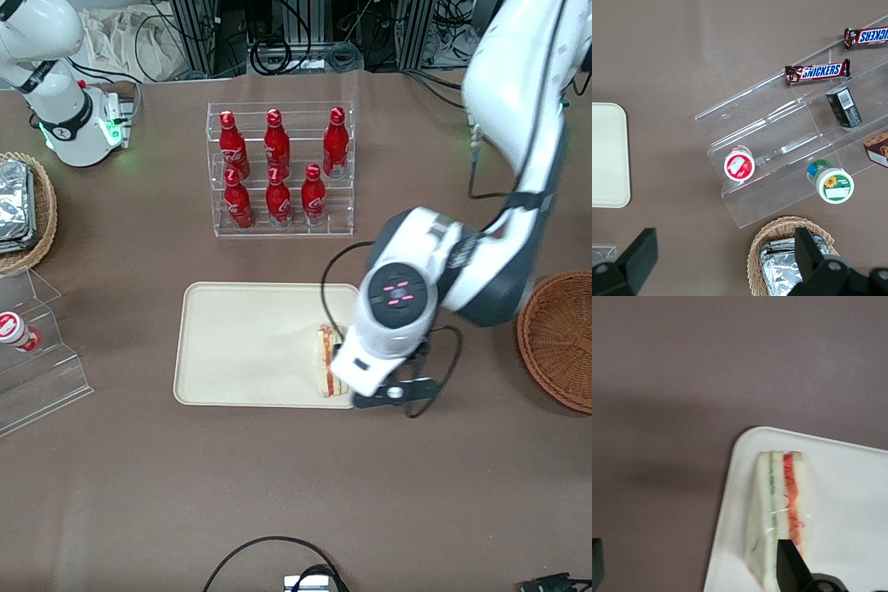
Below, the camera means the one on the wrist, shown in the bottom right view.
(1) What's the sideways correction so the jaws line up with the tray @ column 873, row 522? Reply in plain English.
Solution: The lateral shift required before the jaws line up with the tray @ column 873, row 522 is 0.205 meters to the right.
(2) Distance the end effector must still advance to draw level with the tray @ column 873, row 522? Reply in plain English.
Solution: Depth-wise, along the approach, the tray @ column 873, row 522 lies in front of the fingers by 0.182 meters.
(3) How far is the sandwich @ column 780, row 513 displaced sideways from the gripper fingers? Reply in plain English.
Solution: The left-right offset of the sandwich @ column 780, row 513 with respect to the end effector is 0.079 meters to the right.
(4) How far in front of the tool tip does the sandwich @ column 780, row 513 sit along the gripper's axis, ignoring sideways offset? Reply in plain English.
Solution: The forward distance from the fingertips along the approach axis to the sandwich @ column 780, row 513 is 0.130 meters.
